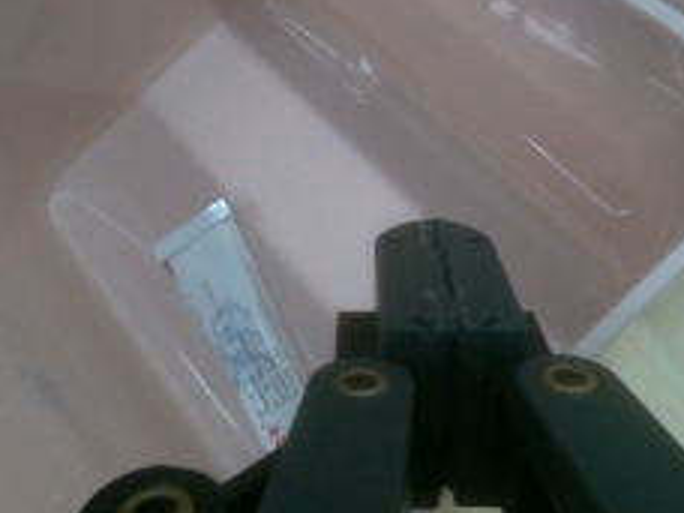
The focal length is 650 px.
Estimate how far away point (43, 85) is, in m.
0.259
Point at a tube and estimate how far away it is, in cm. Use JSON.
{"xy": [229, 313], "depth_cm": 24.4}
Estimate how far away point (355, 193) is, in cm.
24.6
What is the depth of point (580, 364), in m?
0.073
